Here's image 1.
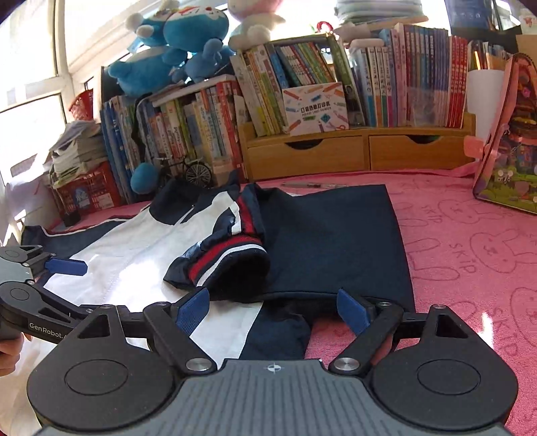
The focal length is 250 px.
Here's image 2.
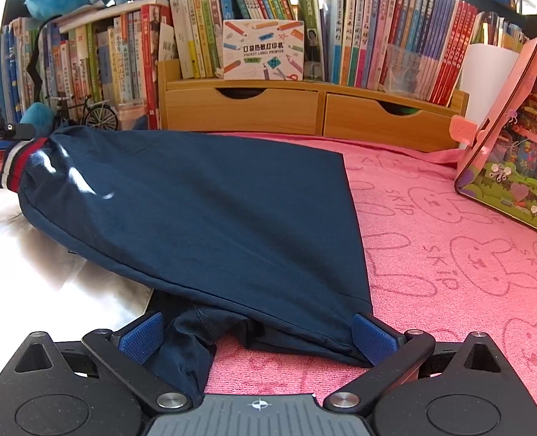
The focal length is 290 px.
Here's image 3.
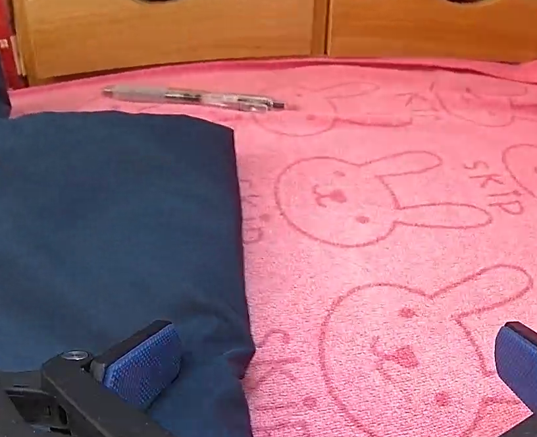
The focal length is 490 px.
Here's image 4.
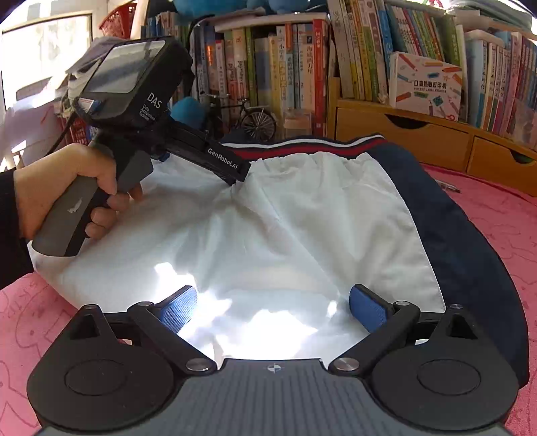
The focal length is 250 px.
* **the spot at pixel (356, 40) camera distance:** 33 cm
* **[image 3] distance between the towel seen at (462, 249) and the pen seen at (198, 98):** 20 cm
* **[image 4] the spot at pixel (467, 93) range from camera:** 29 cm
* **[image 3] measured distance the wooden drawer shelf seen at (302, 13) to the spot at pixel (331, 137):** 13 cm
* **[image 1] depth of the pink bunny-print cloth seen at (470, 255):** 21 cm
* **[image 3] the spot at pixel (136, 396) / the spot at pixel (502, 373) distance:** 9 cm
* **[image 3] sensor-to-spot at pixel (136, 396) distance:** 11 cm
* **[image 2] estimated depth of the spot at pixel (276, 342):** 13 cm
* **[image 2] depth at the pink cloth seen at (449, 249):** 22 cm
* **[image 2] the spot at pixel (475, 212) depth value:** 28 cm
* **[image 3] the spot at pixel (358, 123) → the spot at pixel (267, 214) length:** 11 cm
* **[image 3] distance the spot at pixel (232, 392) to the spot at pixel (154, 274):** 6 cm
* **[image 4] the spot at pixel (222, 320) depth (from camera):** 12 cm
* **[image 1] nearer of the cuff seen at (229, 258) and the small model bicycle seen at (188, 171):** the cuff
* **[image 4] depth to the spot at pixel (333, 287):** 14 cm
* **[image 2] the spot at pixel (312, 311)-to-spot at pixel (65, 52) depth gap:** 24 cm
